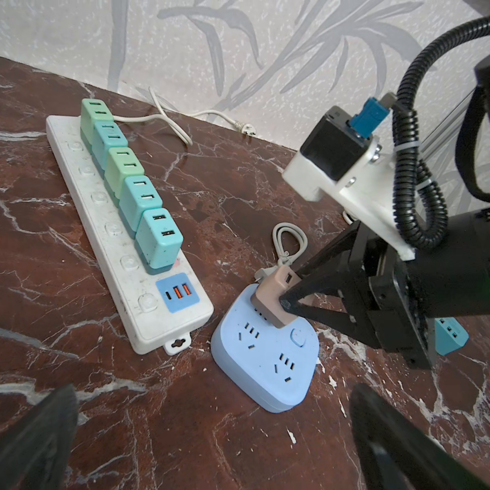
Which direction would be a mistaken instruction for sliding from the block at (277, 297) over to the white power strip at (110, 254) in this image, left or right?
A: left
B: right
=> B
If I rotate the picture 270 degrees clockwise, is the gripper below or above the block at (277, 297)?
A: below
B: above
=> A
